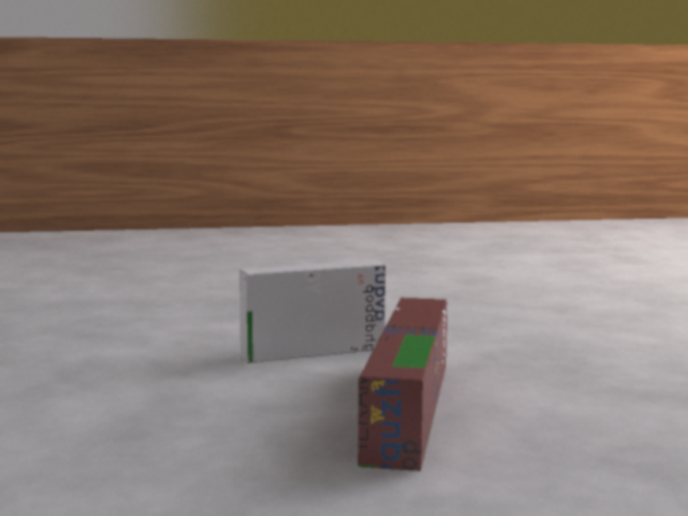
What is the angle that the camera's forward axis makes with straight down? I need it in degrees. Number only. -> 80
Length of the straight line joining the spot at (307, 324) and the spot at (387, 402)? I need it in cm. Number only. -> 20.3
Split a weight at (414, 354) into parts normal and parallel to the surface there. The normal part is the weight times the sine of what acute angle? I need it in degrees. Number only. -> 90
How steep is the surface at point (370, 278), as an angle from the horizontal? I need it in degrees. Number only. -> 90
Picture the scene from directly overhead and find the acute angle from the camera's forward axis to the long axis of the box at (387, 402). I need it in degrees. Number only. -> 10
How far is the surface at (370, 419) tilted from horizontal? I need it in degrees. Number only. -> 90
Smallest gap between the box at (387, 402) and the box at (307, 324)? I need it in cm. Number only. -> 3.8
